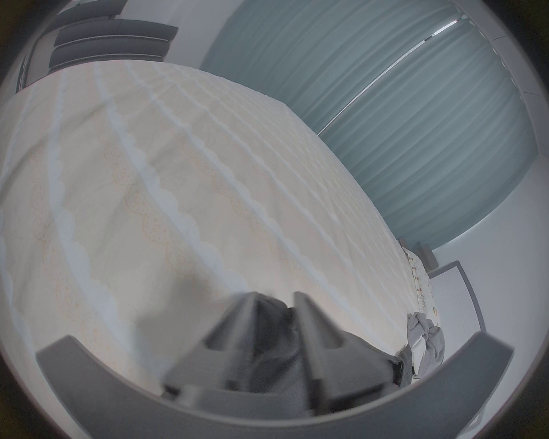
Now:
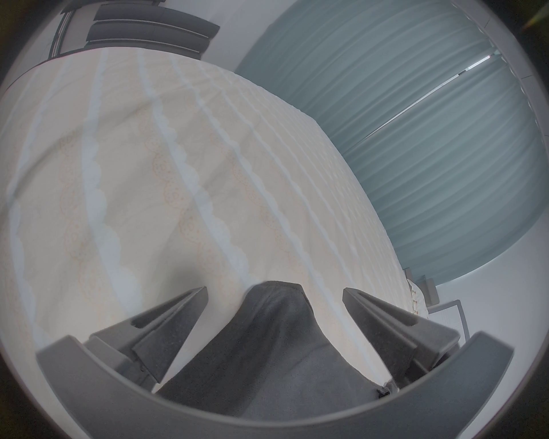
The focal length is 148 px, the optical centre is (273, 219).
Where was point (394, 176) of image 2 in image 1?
[373, 148]
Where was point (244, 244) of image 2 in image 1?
[193, 211]
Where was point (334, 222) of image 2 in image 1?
[307, 191]
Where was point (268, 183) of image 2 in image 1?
[224, 156]
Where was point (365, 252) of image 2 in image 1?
[349, 220]
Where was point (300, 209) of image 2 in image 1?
[262, 178]
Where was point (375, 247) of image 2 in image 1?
[361, 216]
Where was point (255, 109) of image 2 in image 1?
[212, 96]
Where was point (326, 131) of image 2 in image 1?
[299, 113]
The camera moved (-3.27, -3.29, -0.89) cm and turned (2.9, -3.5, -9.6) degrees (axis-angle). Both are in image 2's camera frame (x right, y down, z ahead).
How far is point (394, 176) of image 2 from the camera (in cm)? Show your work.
In image 1: (373, 148)
Lens distortion: too large to triangulate
Depth ~ 100.5 cm
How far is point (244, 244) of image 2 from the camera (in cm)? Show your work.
In image 1: (193, 211)
Lens distortion: too large to triangulate
Depth ~ 12.9 cm
